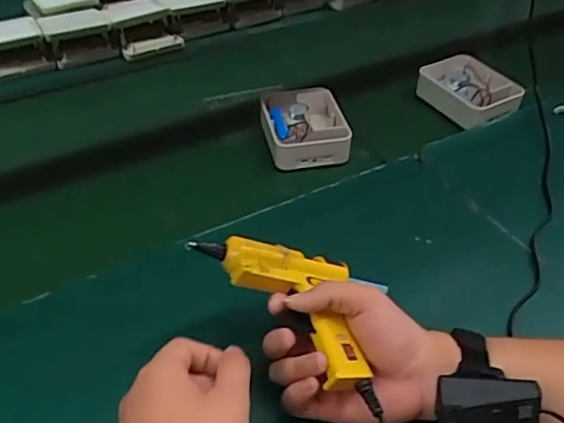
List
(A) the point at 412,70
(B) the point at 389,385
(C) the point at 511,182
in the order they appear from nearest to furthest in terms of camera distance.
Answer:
(B) the point at 389,385
(C) the point at 511,182
(A) the point at 412,70

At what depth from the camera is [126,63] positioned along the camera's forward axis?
0.938m

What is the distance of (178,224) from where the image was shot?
2.288ft

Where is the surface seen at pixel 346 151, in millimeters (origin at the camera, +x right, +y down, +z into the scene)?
(81, -75, 726)

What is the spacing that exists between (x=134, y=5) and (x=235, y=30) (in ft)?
0.622

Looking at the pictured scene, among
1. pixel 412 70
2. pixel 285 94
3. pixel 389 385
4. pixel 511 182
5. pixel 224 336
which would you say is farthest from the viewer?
pixel 412 70

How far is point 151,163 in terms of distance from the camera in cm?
73.0

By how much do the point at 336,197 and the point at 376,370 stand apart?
0.267 m

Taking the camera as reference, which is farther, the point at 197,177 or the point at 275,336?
the point at 197,177

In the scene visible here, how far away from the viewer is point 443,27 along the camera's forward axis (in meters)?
1.200

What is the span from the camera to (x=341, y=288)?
44.6cm

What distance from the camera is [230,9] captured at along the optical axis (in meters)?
0.987

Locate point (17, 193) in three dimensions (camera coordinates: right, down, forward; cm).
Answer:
(-30.9, -2.1, 67.5)

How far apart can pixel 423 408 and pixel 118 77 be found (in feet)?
2.360

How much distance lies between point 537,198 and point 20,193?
0.611 metres

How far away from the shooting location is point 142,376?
1.299 ft

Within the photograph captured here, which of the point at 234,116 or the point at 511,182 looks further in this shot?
the point at 234,116

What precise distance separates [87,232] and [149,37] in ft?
1.316

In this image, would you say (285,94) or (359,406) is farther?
(285,94)

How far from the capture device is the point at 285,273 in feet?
1.549

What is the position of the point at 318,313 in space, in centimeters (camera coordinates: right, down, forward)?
(2.9, 8.0, 45.8)

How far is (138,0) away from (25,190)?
519 millimetres

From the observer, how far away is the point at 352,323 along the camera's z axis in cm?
45.4
